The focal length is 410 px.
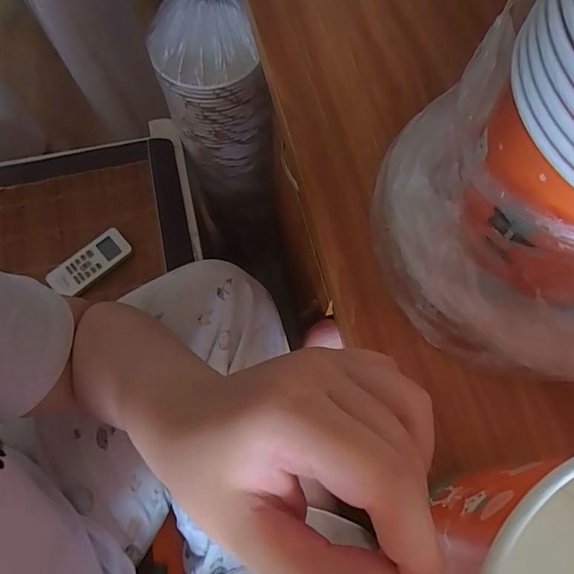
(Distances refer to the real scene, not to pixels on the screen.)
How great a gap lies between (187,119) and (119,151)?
17.0 cm

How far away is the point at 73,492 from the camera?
401mm

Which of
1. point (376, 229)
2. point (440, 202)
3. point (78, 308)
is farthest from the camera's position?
point (78, 308)

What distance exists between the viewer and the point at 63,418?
39.8 cm

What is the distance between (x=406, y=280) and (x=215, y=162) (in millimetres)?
547

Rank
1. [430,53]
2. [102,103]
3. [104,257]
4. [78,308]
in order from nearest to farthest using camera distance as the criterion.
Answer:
[78,308]
[104,257]
[430,53]
[102,103]

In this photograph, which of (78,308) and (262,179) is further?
(262,179)

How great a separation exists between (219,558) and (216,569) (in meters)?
0.01

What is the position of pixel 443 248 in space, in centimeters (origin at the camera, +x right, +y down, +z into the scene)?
(9.7, -2.4, 25.8)

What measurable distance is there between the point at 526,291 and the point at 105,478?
0.41 metres

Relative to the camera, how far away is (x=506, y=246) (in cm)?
24.1

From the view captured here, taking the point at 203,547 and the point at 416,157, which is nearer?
the point at 416,157

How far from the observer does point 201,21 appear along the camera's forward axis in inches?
23.19

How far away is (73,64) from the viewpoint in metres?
0.91

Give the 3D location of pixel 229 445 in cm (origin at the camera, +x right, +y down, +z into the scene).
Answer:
(-2.0, 5.4, 14.2)

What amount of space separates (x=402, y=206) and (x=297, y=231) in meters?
0.65

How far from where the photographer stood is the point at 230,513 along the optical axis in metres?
0.14

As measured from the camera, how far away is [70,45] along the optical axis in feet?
2.76

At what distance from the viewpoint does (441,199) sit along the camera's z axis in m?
0.25

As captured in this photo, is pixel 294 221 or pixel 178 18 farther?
pixel 294 221

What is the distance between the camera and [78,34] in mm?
809

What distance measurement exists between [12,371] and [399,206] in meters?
0.28

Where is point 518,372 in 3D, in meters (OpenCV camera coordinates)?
(0.150, 0.055, 0.267)
